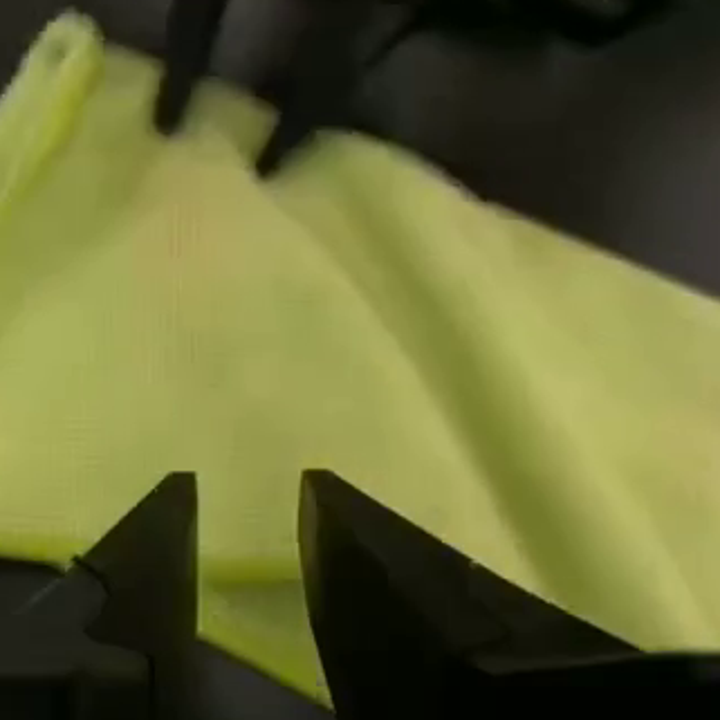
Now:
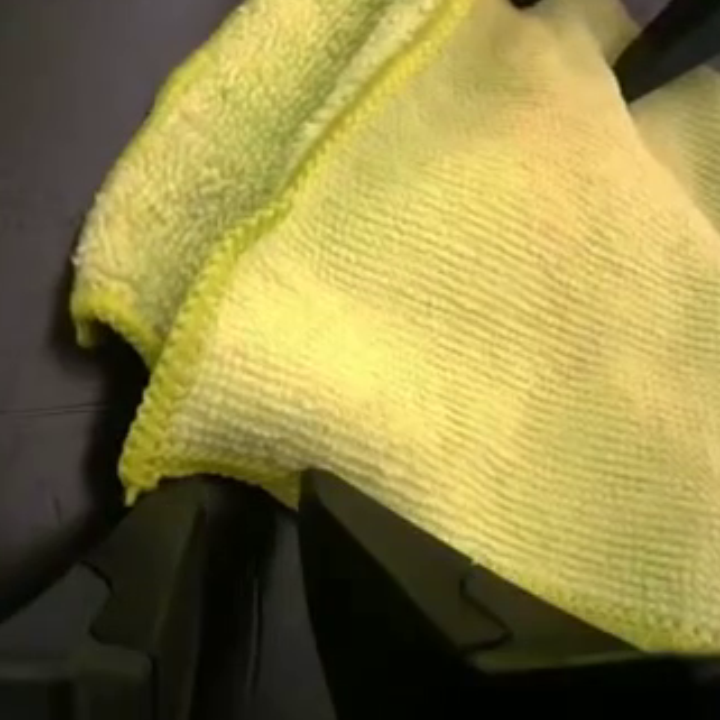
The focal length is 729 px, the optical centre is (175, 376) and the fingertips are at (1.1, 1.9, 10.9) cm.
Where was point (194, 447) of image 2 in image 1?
out of view
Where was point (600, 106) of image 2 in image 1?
[237, 191]
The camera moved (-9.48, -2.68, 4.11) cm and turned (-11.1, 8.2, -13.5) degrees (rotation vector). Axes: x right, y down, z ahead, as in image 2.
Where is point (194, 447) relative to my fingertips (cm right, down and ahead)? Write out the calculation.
Match in image 1: out of view, so can't triangulate
Depth by eye: about 10.7 cm
Right of the camera = (x - centre x) * depth / focal length = (194 - 175) * 10.7 / 729 = 0.3 cm
Down from the camera = (y - centre y) * depth / focal length = (447 - 376) * 10.7 / 729 = 1.0 cm
From the fingertips = (right, down, depth) - fingertips = (0.3, 1.0, 10.7) - (1.1, 1.9, 10.9) = (-0.8, -0.9, -0.2) cm
Between the fingers? yes
